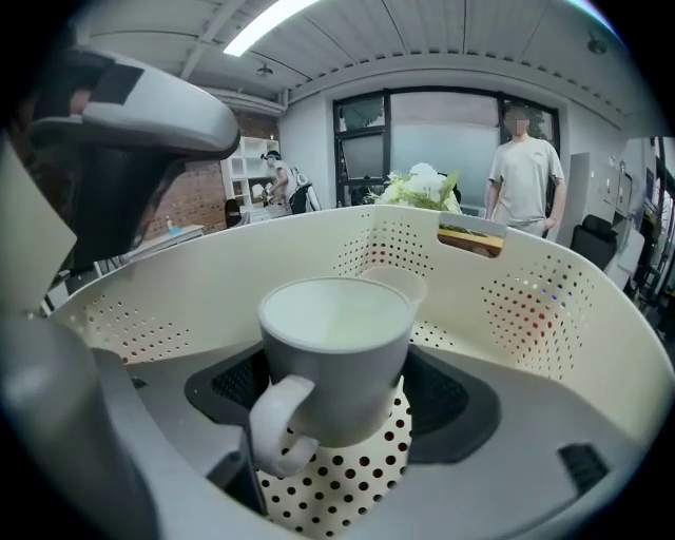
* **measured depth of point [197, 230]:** 148.6 centimetres
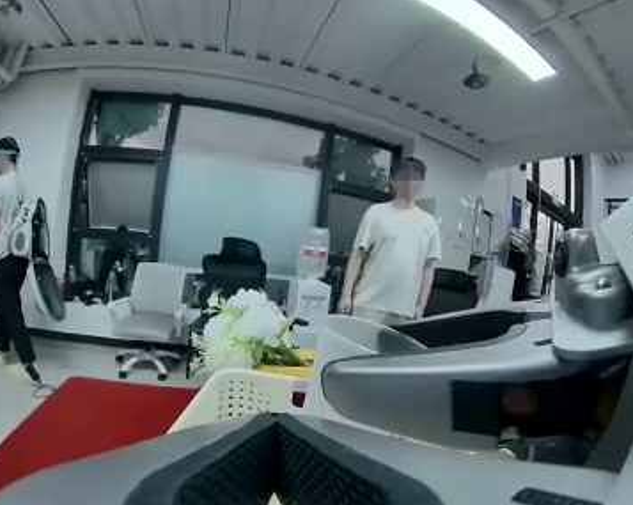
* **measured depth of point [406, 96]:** 266.6 centimetres
